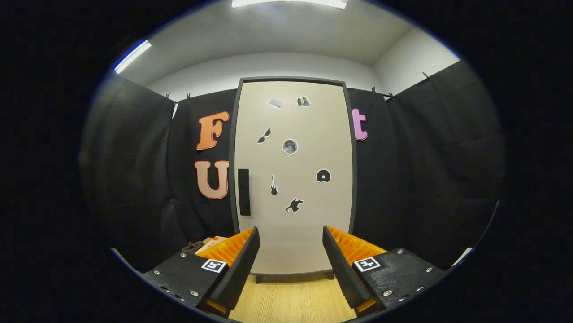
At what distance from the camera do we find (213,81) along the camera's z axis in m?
1.026

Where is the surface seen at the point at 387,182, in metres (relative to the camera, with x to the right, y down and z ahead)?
(0.665, 0.153, 0.800)

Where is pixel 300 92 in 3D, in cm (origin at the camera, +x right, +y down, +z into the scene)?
(3.5, -20.9, 34.9)

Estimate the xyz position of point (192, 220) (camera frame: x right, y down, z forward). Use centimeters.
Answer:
(-64.4, 44.7, 77.3)

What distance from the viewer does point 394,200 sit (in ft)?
2.560

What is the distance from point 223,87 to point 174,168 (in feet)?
2.729

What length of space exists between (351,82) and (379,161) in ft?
2.754

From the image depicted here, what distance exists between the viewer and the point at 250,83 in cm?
35.0

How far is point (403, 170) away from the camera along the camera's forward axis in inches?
31.24

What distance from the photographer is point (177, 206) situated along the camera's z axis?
0.767 meters

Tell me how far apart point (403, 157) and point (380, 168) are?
23.0 centimetres

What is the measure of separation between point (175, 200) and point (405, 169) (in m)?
1.626

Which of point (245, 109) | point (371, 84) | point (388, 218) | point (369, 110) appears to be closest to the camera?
point (245, 109)

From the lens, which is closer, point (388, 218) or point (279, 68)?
point (388, 218)

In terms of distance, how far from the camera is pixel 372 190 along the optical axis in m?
0.799

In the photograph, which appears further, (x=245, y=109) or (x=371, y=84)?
(x=371, y=84)

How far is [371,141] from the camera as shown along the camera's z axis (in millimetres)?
854

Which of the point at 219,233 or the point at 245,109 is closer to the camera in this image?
the point at 245,109

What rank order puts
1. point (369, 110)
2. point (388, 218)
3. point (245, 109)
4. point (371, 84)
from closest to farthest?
point (245, 109)
point (388, 218)
point (369, 110)
point (371, 84)

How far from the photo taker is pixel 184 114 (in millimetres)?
870

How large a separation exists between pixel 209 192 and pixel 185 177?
8.91 inches

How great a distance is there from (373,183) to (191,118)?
1.352 m

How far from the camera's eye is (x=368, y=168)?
82.4cm
